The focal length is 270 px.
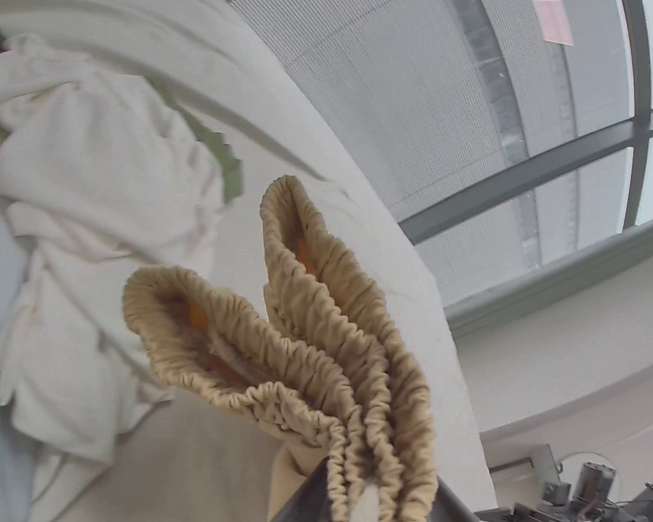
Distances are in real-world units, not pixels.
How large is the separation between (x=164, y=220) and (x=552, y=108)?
163.5cm

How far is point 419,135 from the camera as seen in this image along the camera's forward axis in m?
1.166

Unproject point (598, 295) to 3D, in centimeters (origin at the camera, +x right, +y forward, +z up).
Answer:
(200.9, 141.0, -15.7)

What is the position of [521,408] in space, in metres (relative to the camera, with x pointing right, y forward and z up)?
(1.334, 1.384, -0.978)

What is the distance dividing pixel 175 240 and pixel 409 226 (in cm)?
140.8

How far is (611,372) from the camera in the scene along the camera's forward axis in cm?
111.0

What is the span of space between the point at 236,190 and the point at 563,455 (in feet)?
8.661

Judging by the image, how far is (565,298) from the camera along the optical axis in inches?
61.66

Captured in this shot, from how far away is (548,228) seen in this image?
52.89 inches

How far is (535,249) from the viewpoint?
1.450m

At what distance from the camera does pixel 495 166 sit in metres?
1.249

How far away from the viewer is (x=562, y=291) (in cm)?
152.5

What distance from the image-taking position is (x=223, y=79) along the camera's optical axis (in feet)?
1.355

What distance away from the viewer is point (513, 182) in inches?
47.46

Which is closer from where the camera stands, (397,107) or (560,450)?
(397,107)

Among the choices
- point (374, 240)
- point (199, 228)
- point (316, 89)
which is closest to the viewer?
point (199, 228)

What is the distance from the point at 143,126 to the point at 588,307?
2.425 meters

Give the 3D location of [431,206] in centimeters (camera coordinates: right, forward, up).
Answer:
(56.7, 143.0, 31.6)

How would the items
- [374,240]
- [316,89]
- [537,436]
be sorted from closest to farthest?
1. [374,240]
2. [316,89]
3. [537,436]

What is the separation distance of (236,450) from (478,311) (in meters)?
1.883

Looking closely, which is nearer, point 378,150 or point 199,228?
point 199,228

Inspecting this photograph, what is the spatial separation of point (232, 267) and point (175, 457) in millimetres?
176

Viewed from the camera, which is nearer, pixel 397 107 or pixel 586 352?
pixel 397 107
